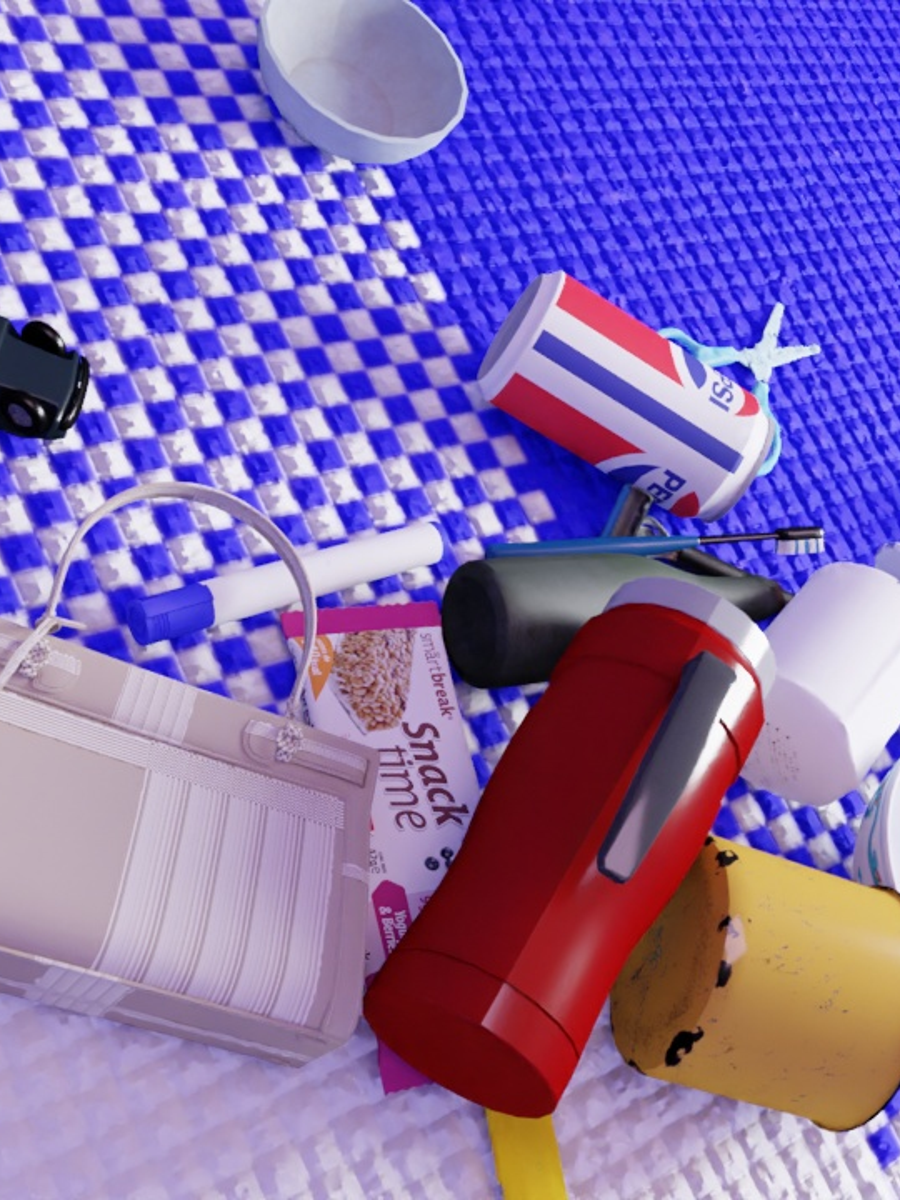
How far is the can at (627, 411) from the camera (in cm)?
73.5
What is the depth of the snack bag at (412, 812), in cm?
60.2
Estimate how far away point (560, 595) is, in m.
0.664
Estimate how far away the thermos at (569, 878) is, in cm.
56.5
